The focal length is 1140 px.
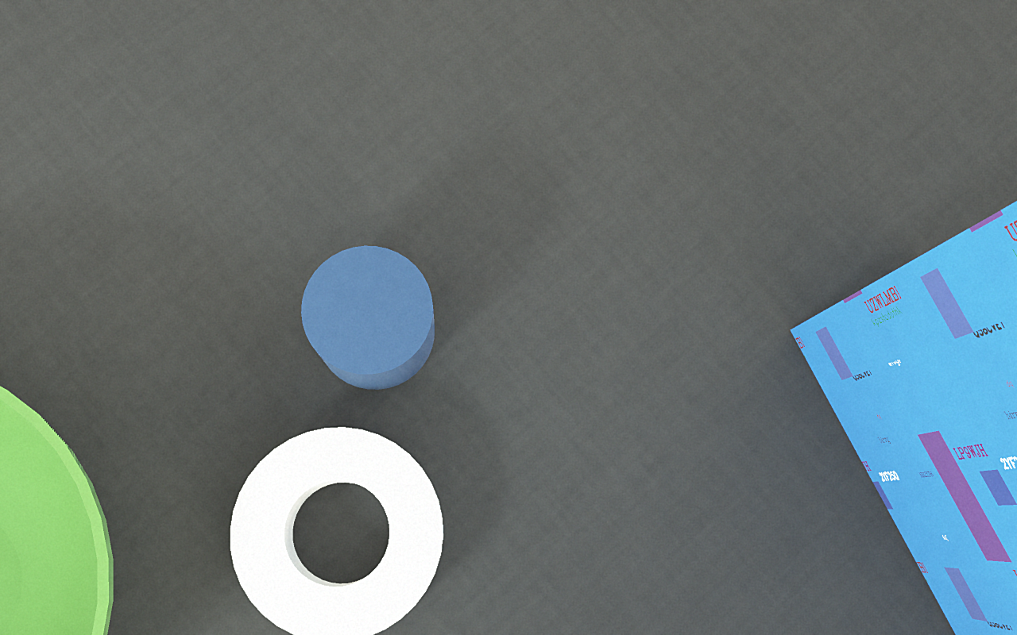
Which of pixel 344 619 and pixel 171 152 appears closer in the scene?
pixel 344 619

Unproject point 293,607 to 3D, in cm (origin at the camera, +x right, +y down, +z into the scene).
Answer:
(-6.5, 8.7, 34.2)

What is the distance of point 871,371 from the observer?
0.336 meters

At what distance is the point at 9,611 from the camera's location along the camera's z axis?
1.154 feet

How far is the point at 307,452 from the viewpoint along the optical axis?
0.350 m

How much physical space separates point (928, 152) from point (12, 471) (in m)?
0.322

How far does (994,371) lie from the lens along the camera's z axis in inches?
10.61

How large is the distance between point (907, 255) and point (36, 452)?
290 mm

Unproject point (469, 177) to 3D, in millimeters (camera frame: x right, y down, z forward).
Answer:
(-13, -48, 388)

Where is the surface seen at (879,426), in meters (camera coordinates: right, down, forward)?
(0.114, 0.034, 0.350)

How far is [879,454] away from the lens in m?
0.360

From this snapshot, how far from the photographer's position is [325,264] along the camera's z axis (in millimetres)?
341

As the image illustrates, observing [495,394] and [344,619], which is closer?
[344,619]

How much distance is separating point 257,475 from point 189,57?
0.148m

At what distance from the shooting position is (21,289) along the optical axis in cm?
37.4

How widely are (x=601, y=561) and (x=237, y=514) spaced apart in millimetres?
116

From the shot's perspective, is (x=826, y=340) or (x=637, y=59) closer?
(x=826, y=340)

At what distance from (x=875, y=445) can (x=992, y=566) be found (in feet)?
0.177

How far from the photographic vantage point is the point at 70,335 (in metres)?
0.372

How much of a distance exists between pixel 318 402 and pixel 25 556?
0.101 meters

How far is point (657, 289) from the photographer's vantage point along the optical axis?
1.262 ft
